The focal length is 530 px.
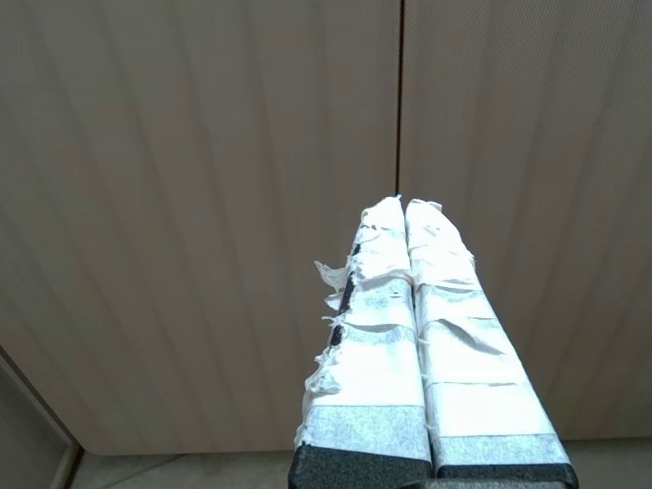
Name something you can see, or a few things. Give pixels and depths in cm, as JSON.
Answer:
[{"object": "closed ribbed doors", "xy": [204, 195], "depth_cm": 44.0}]

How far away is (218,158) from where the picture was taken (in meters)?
0.415

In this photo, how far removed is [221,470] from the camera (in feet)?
2.584

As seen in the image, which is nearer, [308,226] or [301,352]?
[308,226]

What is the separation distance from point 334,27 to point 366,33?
0.069ft

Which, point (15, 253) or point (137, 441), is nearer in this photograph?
point (15, 253)

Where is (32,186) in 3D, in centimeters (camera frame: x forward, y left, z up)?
(44.0, 23.6, 4.7)

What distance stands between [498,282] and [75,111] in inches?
15.32

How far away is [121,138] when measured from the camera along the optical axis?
0.406 metres

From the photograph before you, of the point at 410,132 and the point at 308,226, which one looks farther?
the point at 308,226

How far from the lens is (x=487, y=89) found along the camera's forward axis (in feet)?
1.218

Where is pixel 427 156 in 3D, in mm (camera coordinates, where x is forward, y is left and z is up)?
(410, -79, 68)

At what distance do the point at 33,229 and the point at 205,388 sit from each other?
0.894 feet

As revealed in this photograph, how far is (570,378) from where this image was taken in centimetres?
62.0

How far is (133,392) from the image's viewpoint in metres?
0.650

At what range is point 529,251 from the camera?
0.479m

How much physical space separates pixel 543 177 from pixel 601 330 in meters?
0.237

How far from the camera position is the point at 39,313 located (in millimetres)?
554
